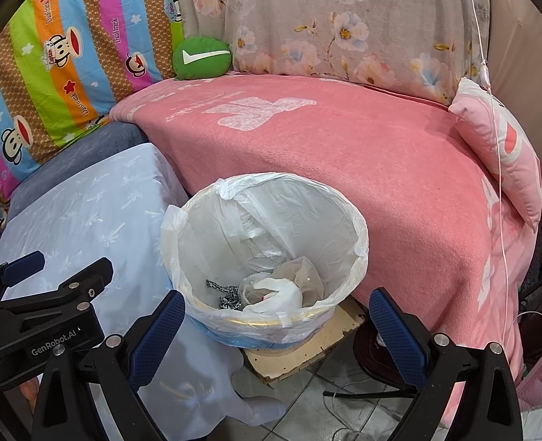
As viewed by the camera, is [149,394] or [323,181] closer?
[149,394]

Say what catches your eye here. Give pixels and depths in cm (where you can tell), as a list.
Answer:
- black-and-white patterned scrap (225, 299): 37.6 cm
- bin (361, 225): 26.5 cm
- clear plastic wrapper (305, 273)

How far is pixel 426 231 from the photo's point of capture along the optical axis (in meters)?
0.24

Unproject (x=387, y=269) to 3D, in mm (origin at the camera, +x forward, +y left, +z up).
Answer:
(305, -174, -71)

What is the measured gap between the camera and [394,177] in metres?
0.30

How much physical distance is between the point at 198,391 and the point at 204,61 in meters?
1.39

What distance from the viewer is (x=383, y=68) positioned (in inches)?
25.45

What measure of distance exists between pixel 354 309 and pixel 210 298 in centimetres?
31.1

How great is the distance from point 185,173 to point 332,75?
740 millimetres

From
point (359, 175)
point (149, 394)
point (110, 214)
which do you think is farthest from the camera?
point (110, 214)

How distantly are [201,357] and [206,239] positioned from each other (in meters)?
0.20

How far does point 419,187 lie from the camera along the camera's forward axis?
0.29 meters

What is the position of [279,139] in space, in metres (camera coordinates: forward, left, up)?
(0.398, -0.014, 0.148)

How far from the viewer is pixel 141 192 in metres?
0.38

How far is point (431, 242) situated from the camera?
242 millimetres

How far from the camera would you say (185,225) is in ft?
0.97

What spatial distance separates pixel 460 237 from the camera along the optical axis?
0.22 metres

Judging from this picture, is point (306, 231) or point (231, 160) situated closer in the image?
point (306, 231)
